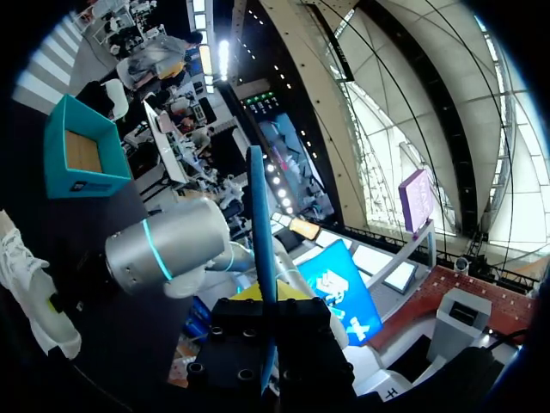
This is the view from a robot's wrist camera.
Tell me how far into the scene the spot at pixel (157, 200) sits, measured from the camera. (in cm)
approximately 219.5 centimetres
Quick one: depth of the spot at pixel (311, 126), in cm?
approximately 552.3 centimetres
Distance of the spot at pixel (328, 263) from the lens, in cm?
approximately 133.6 centimetres
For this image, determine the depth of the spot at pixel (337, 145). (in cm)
approximately 531.5 centimetres
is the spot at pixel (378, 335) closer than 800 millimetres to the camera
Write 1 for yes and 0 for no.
0
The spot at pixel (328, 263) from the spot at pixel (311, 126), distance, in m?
approximately 5.365 metres
